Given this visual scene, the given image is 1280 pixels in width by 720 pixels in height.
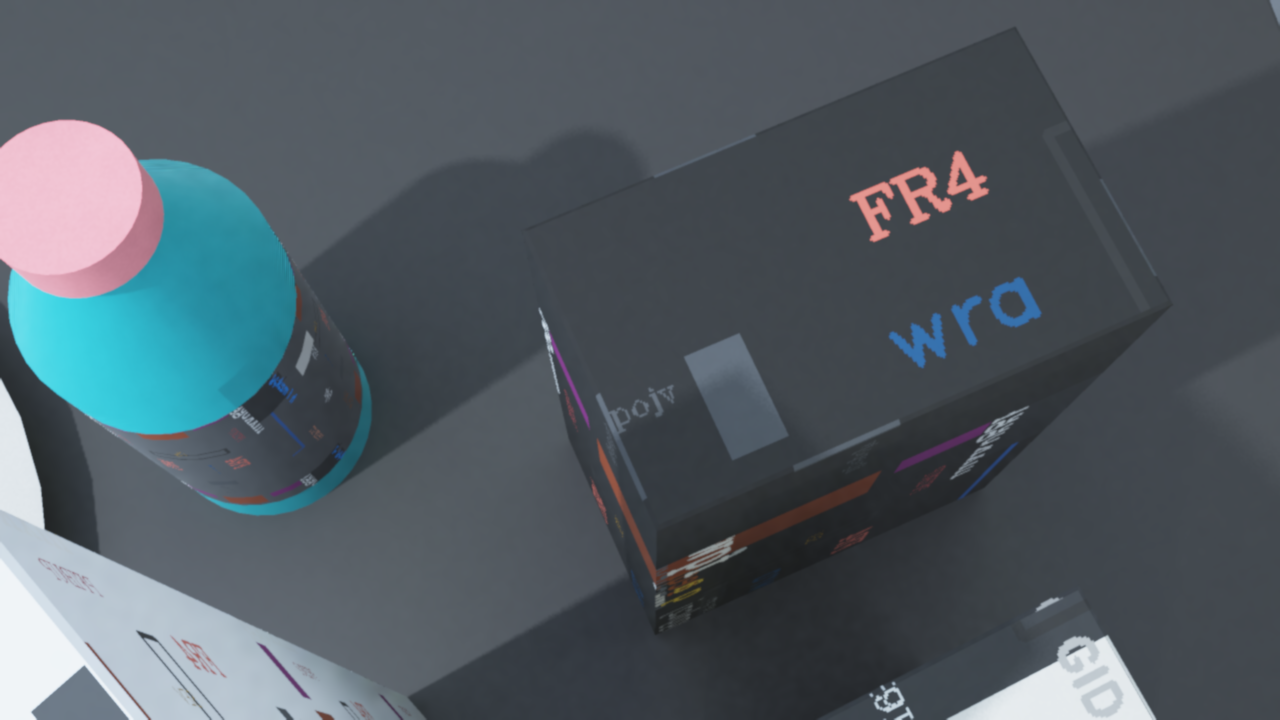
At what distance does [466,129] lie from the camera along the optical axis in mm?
458

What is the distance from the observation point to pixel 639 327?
27.0cm

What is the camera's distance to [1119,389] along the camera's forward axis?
43.5cm

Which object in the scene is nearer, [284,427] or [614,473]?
[614,473]

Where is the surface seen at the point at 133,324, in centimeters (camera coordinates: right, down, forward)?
(-9.8, -0.7, 30.1)

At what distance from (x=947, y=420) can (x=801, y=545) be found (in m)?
0.092

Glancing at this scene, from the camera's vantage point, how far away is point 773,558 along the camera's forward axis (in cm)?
36.9

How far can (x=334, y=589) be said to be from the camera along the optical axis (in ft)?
1.381

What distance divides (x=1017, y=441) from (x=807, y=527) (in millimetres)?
57

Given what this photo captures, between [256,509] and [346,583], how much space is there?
0.103 ft

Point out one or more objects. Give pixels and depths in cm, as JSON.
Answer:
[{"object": "bottle", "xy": [176, 320], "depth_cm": 30.5}]

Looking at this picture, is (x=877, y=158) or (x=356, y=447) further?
(x=356, y=447)

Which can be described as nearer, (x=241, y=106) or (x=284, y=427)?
(x=284, y=427)

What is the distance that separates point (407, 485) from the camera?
429 mm

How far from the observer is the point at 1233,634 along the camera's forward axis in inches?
16.37

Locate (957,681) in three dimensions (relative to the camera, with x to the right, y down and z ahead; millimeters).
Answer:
(53, 54, 259)

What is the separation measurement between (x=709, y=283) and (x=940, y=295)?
0.040 meters

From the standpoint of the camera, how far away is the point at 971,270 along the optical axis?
273 millimetres
